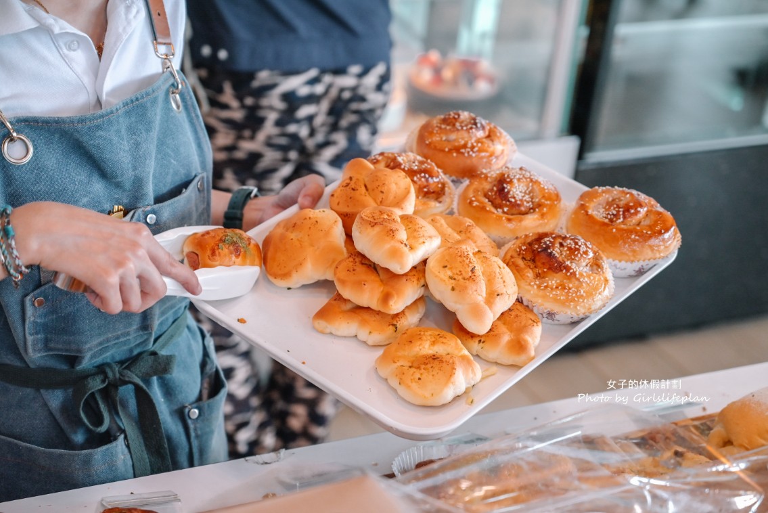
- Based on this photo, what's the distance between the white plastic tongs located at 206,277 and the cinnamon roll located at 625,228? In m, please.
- approx. 0.416 m
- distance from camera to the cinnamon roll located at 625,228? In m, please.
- approx. 1.065 m
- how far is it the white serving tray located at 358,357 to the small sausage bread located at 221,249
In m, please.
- approx. 0.160 m
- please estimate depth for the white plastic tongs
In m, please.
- approx. 0.952 m
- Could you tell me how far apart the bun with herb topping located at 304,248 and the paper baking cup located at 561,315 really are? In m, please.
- approx. 0.247 m
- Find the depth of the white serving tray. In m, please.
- approx. 0.951 m
